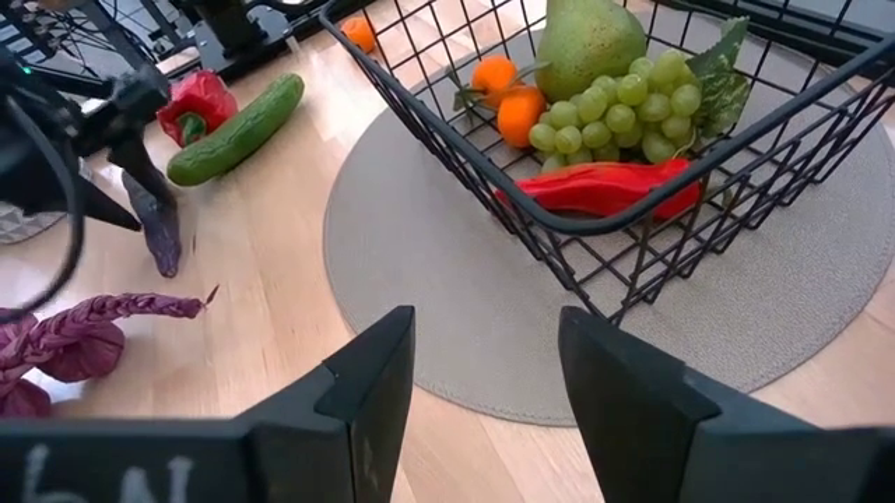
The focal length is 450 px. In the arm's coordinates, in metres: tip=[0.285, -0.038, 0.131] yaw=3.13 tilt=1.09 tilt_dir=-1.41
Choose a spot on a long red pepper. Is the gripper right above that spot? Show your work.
Long red pepper: pixel (602, 189)
Going straight down, the gripper lands at: (561, 474)
Error right in the picture ≈ 0.051 m
Error up in the picture ≈ 0.145 m
Picture right, in the arm's axes = (cos(yaw), sin(yaw)) = (cos(3.13), sin(3.13)) = (-1.000, 0.012)
Picture up, in the arm's axes = (-sin(yaw), cos(yaw)) = (-0.012, -1.000)
Move = error right * picture right + error up * picture up = 0.051 * (-1.000, 0.012) + 0.145 * (-0.012, -1.000) = (-0.053, -0.144) m
Goal = tip + move = (0.285, -0.038) + (-0.053, -0.144) = (0.232, -0.182) m
Length of the move = sqrt((-0.053)^2 + (-0.144)^2) = 0.153 m
Lined up (within 0.02 m)? 0.153 >= 0.02, so no
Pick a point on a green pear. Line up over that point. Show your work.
Green pear: pixel (588, 44)
Going straight down, the gripper lands at: (561, 474)
Error right in the picture ≈ 0.066 m
Error up in the picture ≈ 0.247 m
Picture right, in the arm's axes = (cos(yaw), sin(yaw)) = (cos(3.13), sin(3.13)) = (-1.000, 0.012)
Picture up, in the arm's axes = (-sin(yaw), cos(yaw)) = (-0.012, -1.000)
Move = error right * picture right + error up * picture up = 0.066 * (-1.000, 0.012) + 0.247 * (-0.012, -1.000) = (-0.069, -0.246) m
Goal = tip + move = (0.285, -0.038) + (-0.069, -0.246) = (0.216, -0.284) m
Length of the move = sqrt((-0.069)^2 + (-0.246)^2) = 0.255 m
Lined up already (within 0.02 m)? 0.255 >= 0.02, so no
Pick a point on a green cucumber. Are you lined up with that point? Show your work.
Green cucumber: pixel (239, 129)
Going straight down, the gripper lands at: (561, 474)
Error right in the picture ≈ -0.261 m
Error up in the picture ≈ 0.329 m
Picture right, in the arm's axes = (cos(yaw), sin(yaw)) = (cos(3.13), sin(3.13)) = (-1.000, 0.012)
Picture up, in the arm's axes = (-sin(yaw), cos(yaw)) = (-0.012, -1.000)
Move = error right * picture right + error up * picture up = -0.261 * (-1.000, 0.012) + 0.329 * (-0.012, -1.000) = (0.257, -0.332) m
Goal = tip + move = (0.285, -0.038) + (0.257, -0.332) = (0.542, -0.370) m
Length of the move = sqrt(0.257^2 + (-0.332)^2) = 0.420 m
Lined up (within 0.02 m)? 0.420 >= 0.02, so no
